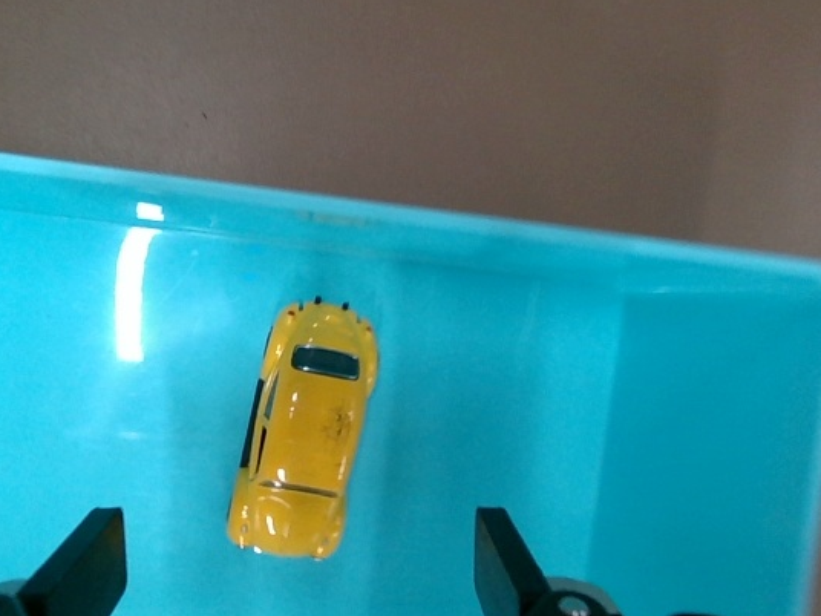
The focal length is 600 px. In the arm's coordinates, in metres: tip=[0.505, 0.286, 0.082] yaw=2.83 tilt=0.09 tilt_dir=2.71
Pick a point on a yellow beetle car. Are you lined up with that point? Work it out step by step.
Yellow beetle car: pixel (304, 431)
Where the gripper would land: (297, 455)
Error right in the image ≈ 0.003 m
Error up in the image ≈ 0.008 m
Image right, in the arm's axes = (cos(yaw), sin(yaw)) = (cos(2.83), sin(2.83)) = (-0.952, 0.307)
Image up, in the arm's axes = (-sin(yaw), cos(yaw)) = (-0.307, -0.952)
Move = error right × image right + error up × image up = 0.003 × (-0.952, 0.307) + 0.008 × (-0.307, -0.952) = (-0.005, -0.007) m
New position = tip + move = (0.505, 0.286) + (-0.005, -0.007) = (0.500, 0.279) m
Length of the move = √((-0.005)² + (-0.007)²) = 0.009 m
Lined up (within 0.02 m)? 0.009 < 0.02, so yes
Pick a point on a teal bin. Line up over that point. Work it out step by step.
Teal bin: pixel (13, 382)
Where the gripper would land: (297, 455)
Error right in the image ≈ -0.115 m
Error up in the image ≈ 0.022 m
Image right, in the arm's axes = (cos(yaw), sin(yaw)) = (cos(2.83), sin(2.83)) = (-0.952, 0.307)
Image up, in the arm's axes = (-sin(yaw), cos(yaw)) = (-0.307, -0.952)
Move = error right × image right + error up × image up = -0.115 × (-0.952, 0.307) + 0.022 × (-0.307, -0.952) = (0.103, -0.056) m
New position = tip + move = (0.505, 0.286) + (0.103, -0.056) = (0.608, 0.230) m
Length of the move = √(0.103² + (-0.056)²) = 0.117 m
Lined up already (within 0.02 m)? 0.117 ≥ 0.02, so no
